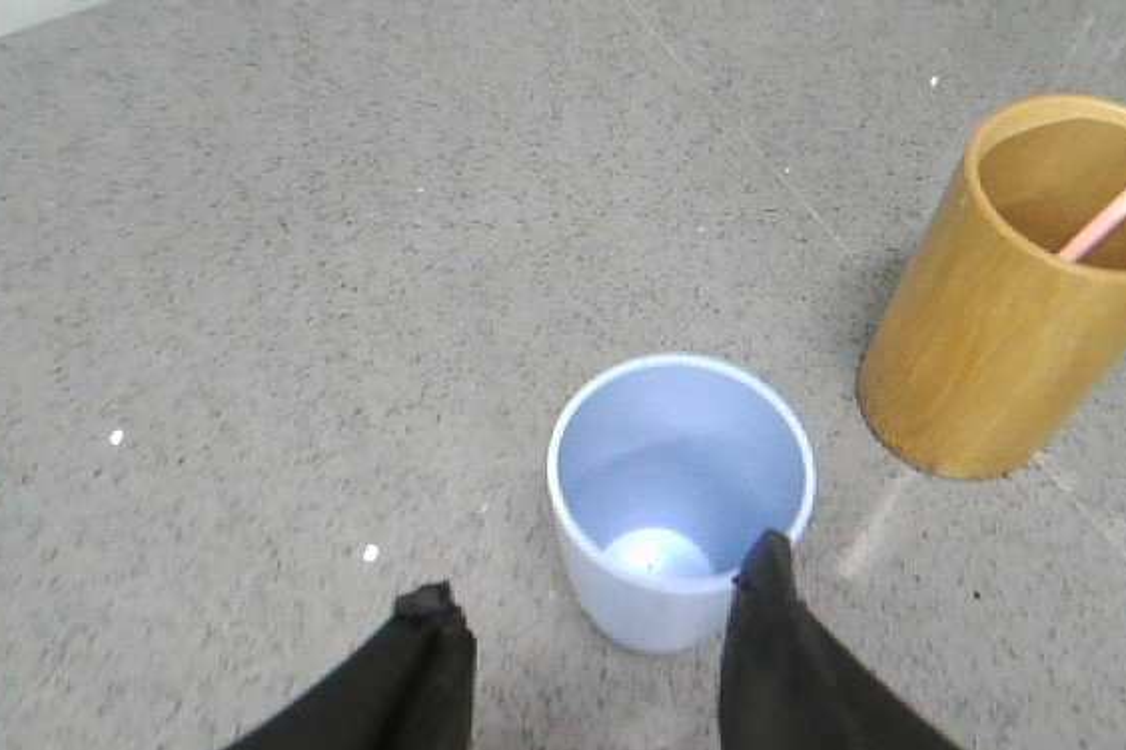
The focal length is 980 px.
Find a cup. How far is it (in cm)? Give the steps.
Position in the image: (997, 334)
Endpoints: (939, 208), (1113, 362)
Apparent size = √((1113 − 939)² + (362 − 208)²) = 232 px
True size ≈ 7.8 cm
Distance from the camera = focal length × true size ÷ apparent size = 980 × 7.8 ÷ 232 = 32.9 cm
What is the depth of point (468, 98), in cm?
50.7
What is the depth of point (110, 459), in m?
0.398
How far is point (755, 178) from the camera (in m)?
0.486
